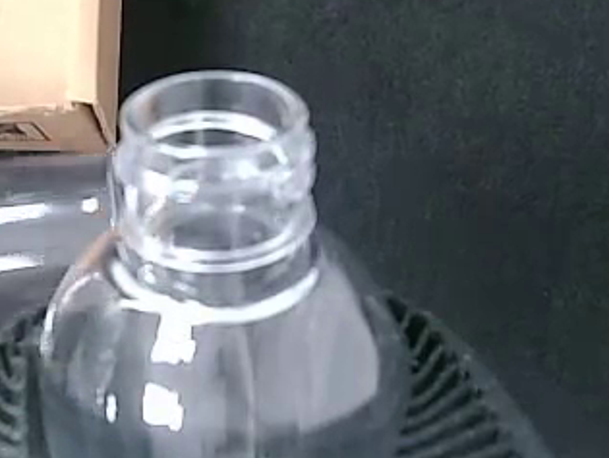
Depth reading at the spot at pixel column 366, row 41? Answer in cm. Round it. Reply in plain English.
Depth: 26cm.
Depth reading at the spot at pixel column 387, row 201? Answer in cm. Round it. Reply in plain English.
Depth: 26cm.
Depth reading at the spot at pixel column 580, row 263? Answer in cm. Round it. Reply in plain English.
Depth: 26cm.
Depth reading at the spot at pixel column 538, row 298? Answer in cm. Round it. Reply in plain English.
Depth: 25cm.
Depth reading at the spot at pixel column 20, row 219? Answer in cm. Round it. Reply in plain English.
Depth: 23cm.
